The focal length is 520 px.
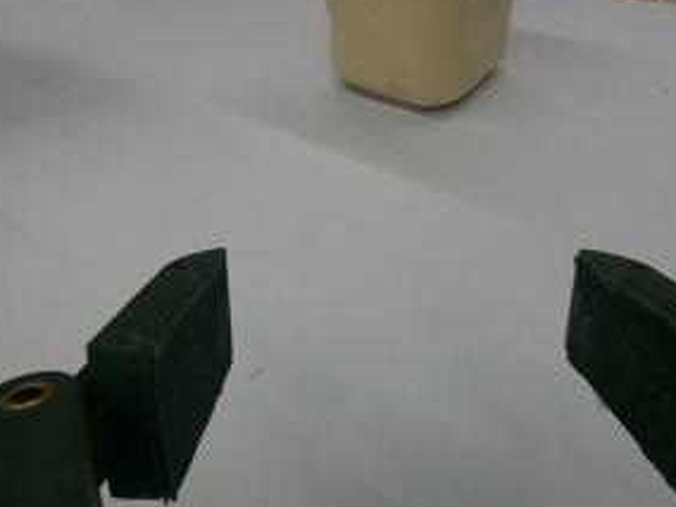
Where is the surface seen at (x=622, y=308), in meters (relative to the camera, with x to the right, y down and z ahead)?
(0.047, 0.009, 0.083)

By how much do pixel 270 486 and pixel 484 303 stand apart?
9.5 centimetres

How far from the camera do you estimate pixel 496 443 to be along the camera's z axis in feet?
0.489

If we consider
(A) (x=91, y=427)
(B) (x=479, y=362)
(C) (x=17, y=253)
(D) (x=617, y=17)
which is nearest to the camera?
(A) (x=91, y=427)

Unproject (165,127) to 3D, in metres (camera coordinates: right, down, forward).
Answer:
(-0.095, -0.070, 0.289)

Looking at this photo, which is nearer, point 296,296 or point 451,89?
point 296,296

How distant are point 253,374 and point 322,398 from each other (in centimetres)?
2.5

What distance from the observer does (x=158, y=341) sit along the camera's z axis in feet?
0.218

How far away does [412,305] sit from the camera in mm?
187

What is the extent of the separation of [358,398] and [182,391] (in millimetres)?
97

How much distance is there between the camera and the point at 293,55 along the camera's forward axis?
341 millimetres

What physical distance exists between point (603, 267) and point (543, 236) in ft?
0.403

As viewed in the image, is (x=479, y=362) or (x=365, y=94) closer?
(x=479, y=362)

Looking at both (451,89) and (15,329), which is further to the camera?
(451,89)

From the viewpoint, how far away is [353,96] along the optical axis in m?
0.298

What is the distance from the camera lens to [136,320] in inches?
2.82

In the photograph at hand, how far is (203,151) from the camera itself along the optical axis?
0.883 ft

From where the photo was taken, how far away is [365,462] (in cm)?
14.8

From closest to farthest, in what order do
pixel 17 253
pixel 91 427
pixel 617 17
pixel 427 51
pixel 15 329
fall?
pixel 91 427 < pixel 15 329 < pixel 17 253 < pixel 427 51 < pixel 617 17

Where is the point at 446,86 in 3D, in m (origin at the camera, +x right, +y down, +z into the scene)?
(0.056, -0.085, 0.263)

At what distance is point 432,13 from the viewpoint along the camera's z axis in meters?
0.235

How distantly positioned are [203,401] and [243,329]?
0.105 meters

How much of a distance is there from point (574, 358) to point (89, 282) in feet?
0.595
